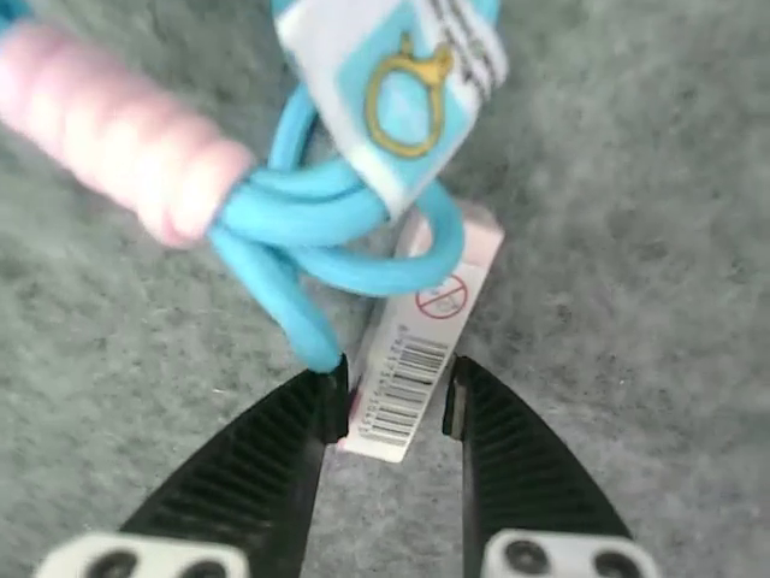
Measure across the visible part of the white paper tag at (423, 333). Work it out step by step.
True size ≈ 1.9 cm
Edge pixels: (374, 313), (455, 346)
Size in the image = √((455 - 374)² + (346 - 313)²) = 87 px
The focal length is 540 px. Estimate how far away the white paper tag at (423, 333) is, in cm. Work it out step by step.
Distance from the camera = focal length · true size / size in the image = 540 · 1.9 / 87 = 11.8 cm
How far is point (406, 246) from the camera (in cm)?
10.8
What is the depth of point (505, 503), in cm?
8.6
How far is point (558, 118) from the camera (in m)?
0.10
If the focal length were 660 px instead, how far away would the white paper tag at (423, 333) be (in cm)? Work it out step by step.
Distance from the camera = focal length · true size / size in the image = 660 · 1.9 / 87 = 14.4 cm
